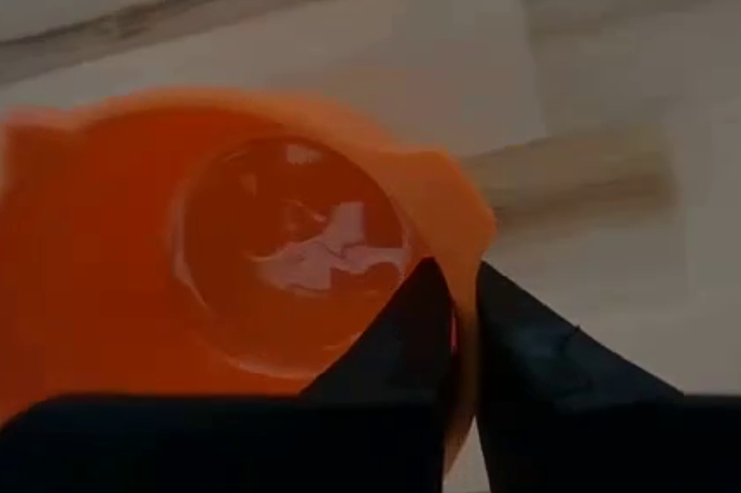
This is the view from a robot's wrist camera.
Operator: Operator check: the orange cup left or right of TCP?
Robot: left
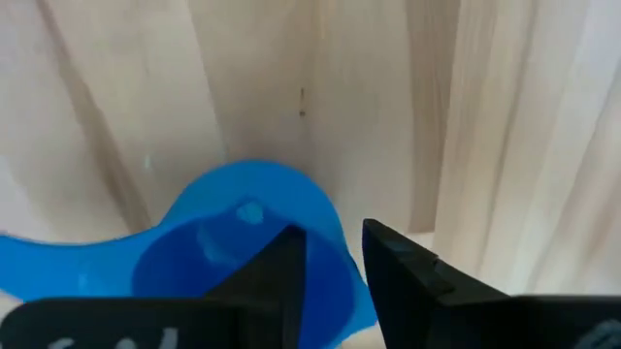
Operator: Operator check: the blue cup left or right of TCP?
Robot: left
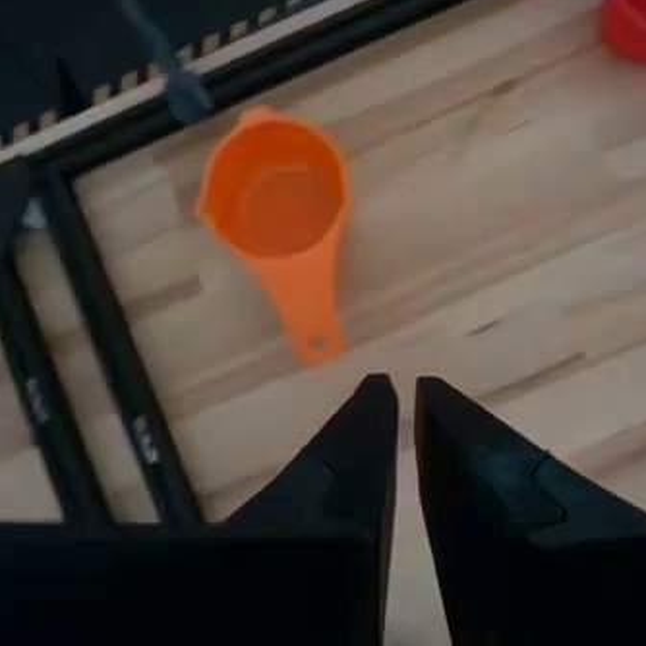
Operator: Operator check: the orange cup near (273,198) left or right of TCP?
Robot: left
